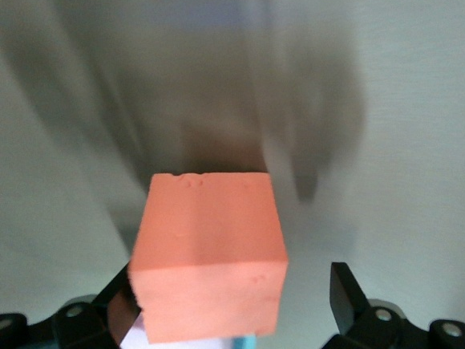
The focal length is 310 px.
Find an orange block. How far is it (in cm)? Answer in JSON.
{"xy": [207, 268], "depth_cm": 11.1}
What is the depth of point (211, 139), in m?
0.159
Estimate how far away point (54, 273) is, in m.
0.248
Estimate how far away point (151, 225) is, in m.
0.123
